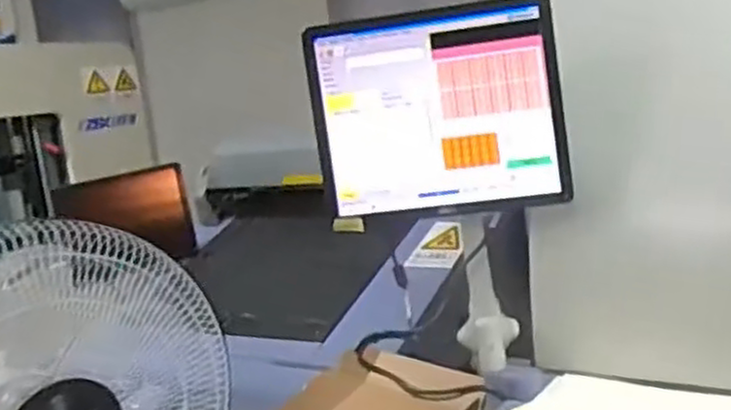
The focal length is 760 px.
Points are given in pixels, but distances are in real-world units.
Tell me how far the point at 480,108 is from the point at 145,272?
1.675ft

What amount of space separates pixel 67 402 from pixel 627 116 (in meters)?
0.830

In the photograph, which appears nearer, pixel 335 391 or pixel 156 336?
pixel 156 336

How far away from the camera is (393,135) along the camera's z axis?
3.705ft

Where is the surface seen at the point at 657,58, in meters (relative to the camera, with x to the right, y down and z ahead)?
(0.435, -0.218, 1.060)

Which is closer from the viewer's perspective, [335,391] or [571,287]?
[571,287]

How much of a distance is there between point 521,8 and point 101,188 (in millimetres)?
1757

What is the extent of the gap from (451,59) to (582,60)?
20.7cm

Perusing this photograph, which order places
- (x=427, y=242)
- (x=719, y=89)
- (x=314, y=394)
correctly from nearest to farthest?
(x=719, y=89) → (x=314, y=394) → (x=427, y=242)

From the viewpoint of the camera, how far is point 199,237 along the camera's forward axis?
261.1cm

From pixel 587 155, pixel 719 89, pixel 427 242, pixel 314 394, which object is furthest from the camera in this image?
pixel 427 242

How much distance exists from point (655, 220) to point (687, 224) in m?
0.048

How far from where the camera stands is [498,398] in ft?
3.815

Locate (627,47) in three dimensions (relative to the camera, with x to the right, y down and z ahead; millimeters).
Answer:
(398, -239, 1085)

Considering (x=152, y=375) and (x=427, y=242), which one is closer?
(x=152, y=375)

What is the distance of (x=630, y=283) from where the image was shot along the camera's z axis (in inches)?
43.44

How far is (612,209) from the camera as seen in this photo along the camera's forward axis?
3.673 ft

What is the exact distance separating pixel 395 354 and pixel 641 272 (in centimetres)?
75.4

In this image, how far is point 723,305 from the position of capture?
40.08 inches

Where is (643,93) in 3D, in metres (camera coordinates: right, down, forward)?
(0.418, -0.168, 1.077)

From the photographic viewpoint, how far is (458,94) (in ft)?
3.597

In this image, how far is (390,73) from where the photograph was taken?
43.85 inches

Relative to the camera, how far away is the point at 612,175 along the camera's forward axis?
1.116m
